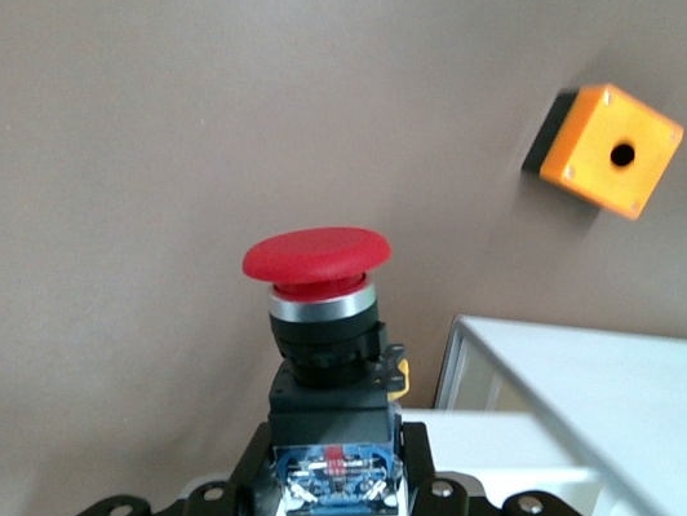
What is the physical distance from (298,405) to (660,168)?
0.356m

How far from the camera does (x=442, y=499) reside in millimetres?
110

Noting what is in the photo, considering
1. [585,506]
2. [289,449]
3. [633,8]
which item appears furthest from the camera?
[633,8]

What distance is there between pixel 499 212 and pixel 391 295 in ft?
0.381

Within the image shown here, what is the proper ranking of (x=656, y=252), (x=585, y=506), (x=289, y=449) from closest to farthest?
(x=289, y=449)
(x=585, y=506)
(x=656, y=252)

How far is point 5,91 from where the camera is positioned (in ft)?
1.149

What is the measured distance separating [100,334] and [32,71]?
195 millimetres

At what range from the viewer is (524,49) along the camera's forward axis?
0.387 m

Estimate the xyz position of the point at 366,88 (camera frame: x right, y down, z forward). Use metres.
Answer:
(0.017, -0.128, 0.380)

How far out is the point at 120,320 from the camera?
1.328 ft

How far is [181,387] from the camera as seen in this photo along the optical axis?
0.428 metres

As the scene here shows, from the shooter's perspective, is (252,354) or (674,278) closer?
(252,354)

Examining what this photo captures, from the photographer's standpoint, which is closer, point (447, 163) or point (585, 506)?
point (585, 506)

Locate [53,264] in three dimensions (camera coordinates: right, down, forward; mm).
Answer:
(-217, 5, 386)

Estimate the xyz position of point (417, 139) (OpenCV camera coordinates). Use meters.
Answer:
(0.059, -0.094, 0.396)

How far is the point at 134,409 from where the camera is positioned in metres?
0.426

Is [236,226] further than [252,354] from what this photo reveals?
No

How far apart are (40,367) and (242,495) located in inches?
14.07

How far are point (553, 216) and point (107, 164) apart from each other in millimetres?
361

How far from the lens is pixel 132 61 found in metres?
0.355

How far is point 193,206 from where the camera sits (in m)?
0.388

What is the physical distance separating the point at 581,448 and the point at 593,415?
0.110ft

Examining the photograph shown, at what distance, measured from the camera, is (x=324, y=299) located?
0.425 feet
